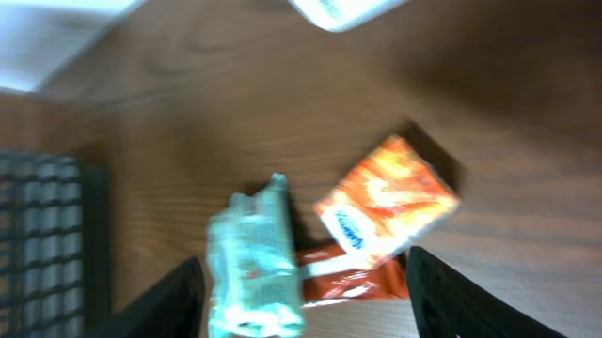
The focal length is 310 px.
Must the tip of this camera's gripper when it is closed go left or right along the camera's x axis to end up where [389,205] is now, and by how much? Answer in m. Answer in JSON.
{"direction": "right", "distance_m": 0.055}

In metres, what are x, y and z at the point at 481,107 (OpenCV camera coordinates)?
(0.112, -0.037, 0.185)

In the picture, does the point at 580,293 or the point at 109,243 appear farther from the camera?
the point at 109,243

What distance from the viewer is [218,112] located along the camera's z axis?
0.319 meters

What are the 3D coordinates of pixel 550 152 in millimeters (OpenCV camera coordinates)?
(138, -8, 166)

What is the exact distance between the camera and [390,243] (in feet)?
0.594

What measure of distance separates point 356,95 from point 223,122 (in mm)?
147

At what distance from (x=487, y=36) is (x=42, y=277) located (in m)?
0.514

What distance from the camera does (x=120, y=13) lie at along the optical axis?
1.462ft

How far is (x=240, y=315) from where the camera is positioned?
8.31 inches

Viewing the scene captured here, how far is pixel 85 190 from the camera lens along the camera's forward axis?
1.393ft

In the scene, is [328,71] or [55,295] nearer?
[328,71]

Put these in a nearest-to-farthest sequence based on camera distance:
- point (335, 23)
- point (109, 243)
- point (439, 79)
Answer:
point (439, 79)
point (335, 23)
point (109, 243)

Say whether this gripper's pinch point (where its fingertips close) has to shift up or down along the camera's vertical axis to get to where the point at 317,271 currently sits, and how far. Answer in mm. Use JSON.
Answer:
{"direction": "down", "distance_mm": 42}

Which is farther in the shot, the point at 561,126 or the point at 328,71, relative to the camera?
the point at 328,71

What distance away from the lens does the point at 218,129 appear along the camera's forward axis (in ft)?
1.043

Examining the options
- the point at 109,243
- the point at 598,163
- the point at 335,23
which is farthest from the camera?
the point at 109,243

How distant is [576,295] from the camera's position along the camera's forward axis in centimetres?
15.8

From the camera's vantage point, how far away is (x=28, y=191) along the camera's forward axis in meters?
0.368

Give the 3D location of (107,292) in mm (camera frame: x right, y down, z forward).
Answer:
(-276, 181, 438)

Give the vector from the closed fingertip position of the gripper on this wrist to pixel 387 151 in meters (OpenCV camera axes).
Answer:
(0.055, -0.045, 0.094)

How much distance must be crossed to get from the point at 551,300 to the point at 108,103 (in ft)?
1.799

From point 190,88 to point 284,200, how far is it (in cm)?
18.1

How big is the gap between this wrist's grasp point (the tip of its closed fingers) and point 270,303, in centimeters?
12.9

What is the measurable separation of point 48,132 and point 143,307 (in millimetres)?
728

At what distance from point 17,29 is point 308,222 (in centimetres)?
55.1

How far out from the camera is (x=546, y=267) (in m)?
0.165
